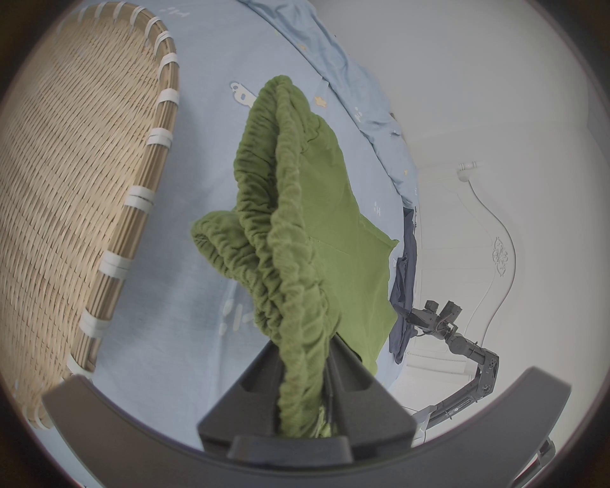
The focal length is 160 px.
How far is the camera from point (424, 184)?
1.05 metres

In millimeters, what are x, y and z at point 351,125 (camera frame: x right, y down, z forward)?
(127, -321, 376)

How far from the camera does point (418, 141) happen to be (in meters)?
1.27

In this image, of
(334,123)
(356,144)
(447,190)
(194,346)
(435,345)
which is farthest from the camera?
(447,190)

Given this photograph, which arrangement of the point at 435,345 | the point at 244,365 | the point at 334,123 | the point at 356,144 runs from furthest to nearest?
the point at 435,345 > the point at 356,144 > the point at 334,123 > the point at 244,365

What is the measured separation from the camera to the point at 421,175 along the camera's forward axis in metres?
1.09

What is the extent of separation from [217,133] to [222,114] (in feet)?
0.09

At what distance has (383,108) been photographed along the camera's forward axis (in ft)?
1.53

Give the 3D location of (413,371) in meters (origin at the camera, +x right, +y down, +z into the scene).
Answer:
(0.653, 0.768, 0.720)

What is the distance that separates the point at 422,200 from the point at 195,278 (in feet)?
4.53

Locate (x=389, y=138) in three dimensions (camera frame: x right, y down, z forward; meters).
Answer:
(0.301, -0.378, 0.487)

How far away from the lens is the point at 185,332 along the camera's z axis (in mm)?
105

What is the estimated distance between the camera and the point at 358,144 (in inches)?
15.17

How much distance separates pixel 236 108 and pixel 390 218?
54.7 centimetres

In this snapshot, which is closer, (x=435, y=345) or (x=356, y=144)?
(x=356, y=144)

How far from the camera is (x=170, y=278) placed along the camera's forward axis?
103mm

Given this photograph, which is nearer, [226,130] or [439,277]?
[226,130]

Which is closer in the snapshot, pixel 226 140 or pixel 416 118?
pixel 226 140

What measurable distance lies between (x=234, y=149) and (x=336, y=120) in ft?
0.94

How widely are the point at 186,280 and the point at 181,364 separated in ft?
0.24

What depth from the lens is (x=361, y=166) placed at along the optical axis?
1.241 feet

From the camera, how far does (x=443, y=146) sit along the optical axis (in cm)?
105.5

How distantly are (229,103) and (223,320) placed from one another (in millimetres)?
226
